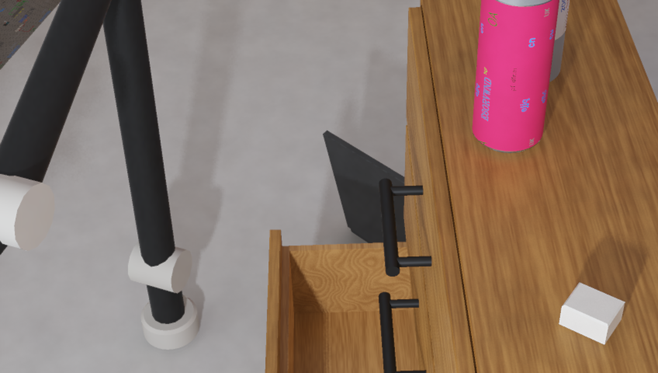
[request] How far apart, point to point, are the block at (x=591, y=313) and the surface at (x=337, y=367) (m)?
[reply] Just about 0.54 meters.
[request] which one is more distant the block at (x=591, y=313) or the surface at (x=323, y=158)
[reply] The surface at (x=323, y=158) lies farther out.
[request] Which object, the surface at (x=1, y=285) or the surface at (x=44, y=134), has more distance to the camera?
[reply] I'd go with the surface at (x=1, y=285).
